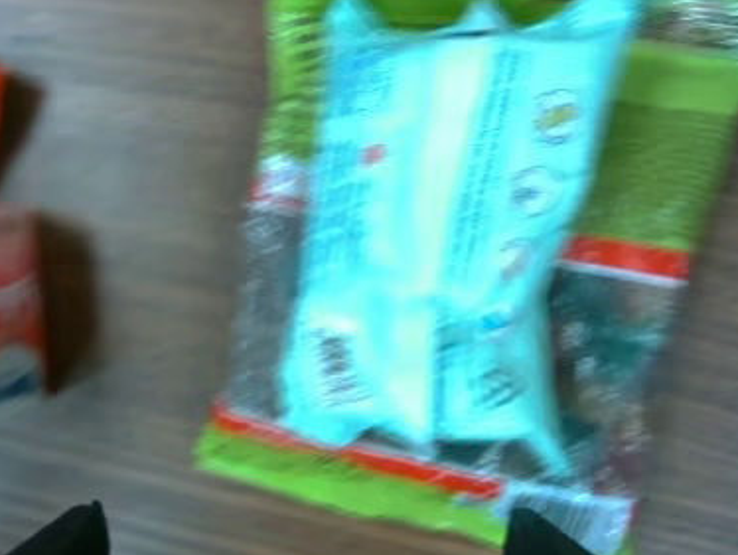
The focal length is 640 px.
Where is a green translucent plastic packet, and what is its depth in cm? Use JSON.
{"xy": [719, 8], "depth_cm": 16.7}
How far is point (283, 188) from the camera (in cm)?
21.7
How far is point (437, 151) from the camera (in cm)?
16.0
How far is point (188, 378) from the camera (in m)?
0.232
